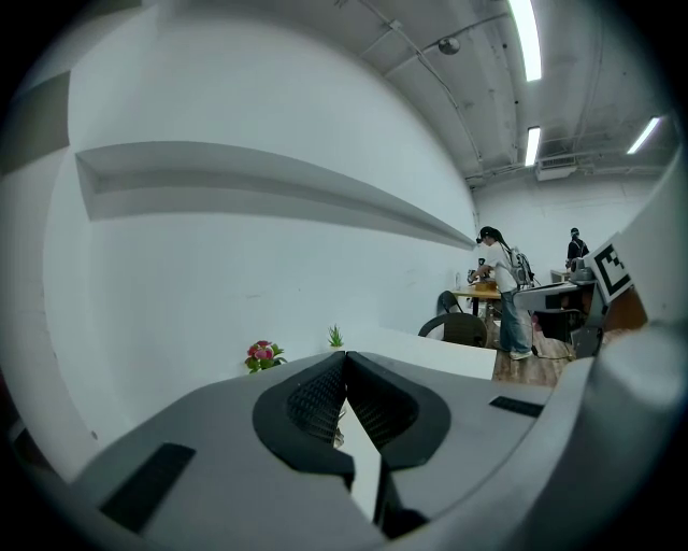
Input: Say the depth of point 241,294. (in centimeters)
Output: 50.2 centimeters
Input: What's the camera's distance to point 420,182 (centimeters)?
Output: 109.0 centimeters
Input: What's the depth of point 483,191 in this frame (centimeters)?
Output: 329.2 centimeters
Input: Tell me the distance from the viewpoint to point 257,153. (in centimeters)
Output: 39.8 centimeters
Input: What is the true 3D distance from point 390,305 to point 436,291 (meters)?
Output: 0.888 meters
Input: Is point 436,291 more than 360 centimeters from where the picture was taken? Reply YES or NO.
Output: NO
